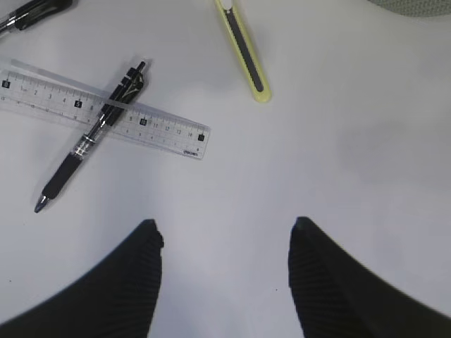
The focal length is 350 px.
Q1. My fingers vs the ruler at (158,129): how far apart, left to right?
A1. 0.051 meters to the left

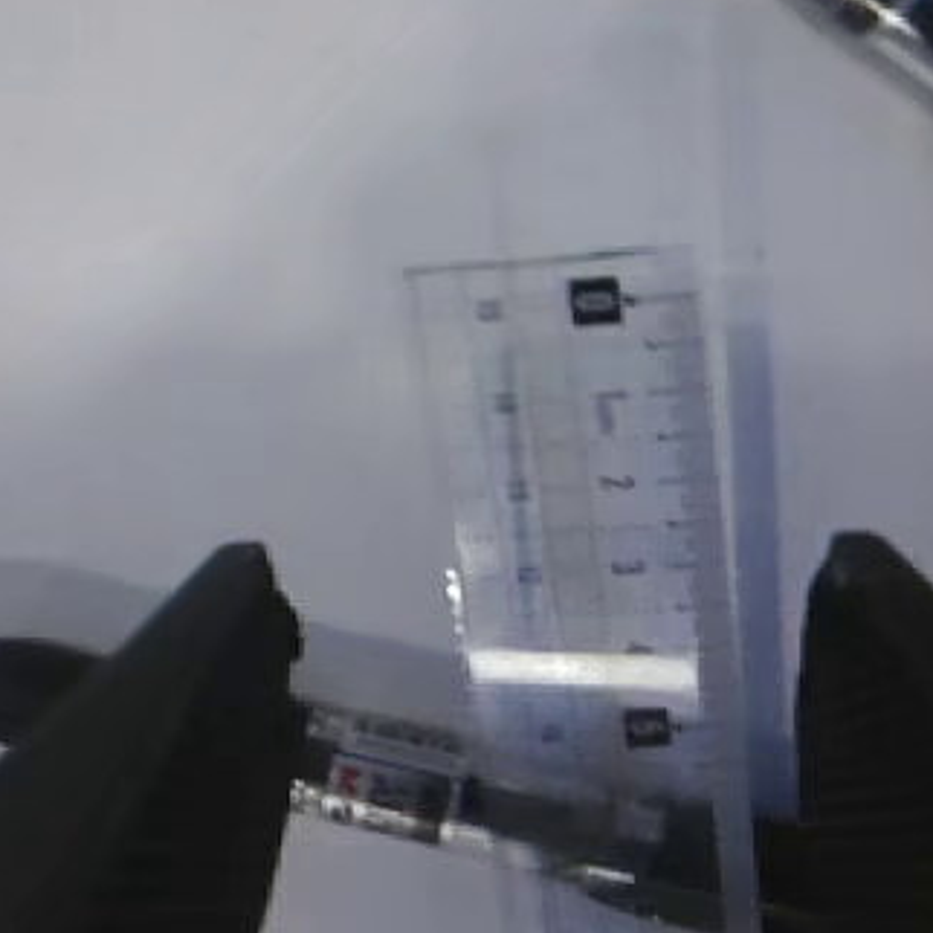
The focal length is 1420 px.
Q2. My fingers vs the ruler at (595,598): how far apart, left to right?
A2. 0.007 meters to the right

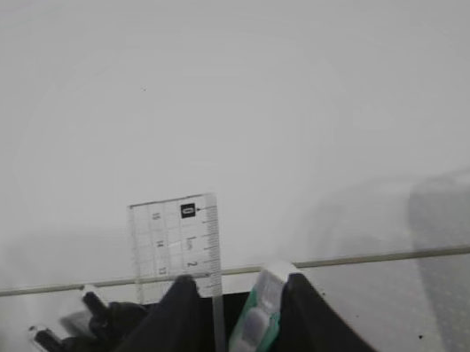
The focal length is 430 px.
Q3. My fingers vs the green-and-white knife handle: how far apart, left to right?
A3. 0.006 meters to the right

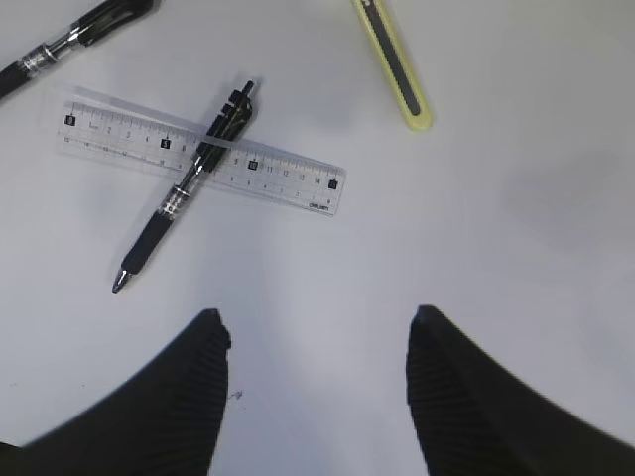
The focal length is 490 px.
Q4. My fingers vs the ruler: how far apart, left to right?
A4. 0.063 meters to the left

